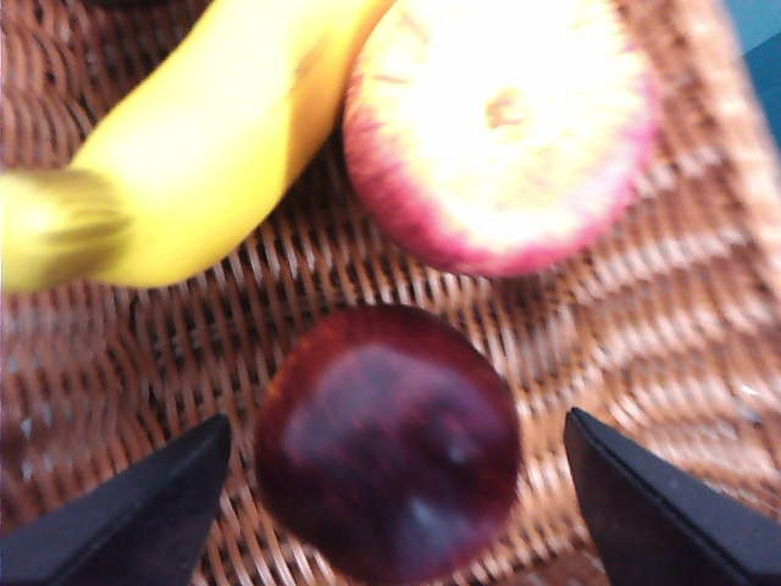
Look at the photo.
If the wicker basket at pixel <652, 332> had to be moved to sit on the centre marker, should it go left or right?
left
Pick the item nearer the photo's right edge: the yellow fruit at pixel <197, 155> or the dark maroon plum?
the dark maroon plum
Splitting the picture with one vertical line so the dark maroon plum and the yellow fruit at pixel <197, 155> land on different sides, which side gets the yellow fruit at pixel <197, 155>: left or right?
left
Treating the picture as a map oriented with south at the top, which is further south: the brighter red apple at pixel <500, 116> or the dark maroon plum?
the brighter red apple
